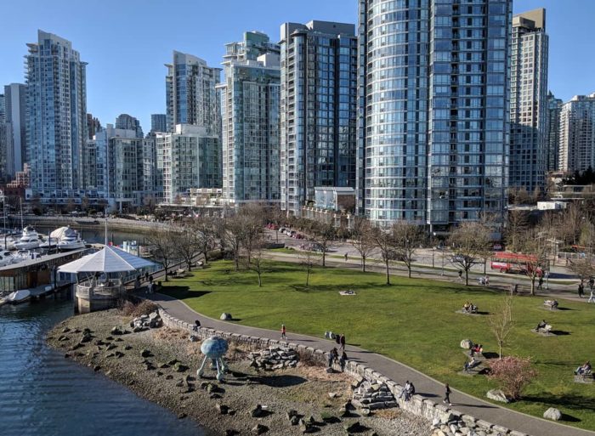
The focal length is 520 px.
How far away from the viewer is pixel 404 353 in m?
45.7

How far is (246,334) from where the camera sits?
53125 millimetres

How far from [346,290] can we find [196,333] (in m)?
24.1

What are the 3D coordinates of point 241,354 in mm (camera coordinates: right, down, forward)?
(-5367, 13191, 50469)

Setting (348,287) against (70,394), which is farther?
(348,287)

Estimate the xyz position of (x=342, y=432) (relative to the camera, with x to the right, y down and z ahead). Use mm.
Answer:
(3079, 14779, 36125)

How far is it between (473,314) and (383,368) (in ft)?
66.0

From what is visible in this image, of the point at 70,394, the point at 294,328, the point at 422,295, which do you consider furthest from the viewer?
the point at 422,295

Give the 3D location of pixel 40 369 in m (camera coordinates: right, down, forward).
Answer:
(-25.57, 15.04, 52.06)

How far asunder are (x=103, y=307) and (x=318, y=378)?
41.1 m

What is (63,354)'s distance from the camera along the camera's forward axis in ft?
184

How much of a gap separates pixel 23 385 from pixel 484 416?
39919mm

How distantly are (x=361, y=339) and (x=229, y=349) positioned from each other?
12.9 m

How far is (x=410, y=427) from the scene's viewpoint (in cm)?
3578

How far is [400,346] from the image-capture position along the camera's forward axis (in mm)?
47750

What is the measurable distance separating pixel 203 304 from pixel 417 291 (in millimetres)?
28465

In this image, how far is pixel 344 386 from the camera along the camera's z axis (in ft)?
140

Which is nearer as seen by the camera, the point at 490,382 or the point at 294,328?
the point at 490,382

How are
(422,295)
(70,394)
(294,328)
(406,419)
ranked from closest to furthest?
(406,419), (70,394), (294,328), (422,295)

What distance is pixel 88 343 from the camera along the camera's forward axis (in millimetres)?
58500

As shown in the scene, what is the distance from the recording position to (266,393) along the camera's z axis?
43.1m

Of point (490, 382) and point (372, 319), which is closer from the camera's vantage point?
point (490, 382)

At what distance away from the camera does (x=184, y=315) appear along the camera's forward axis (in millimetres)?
62062
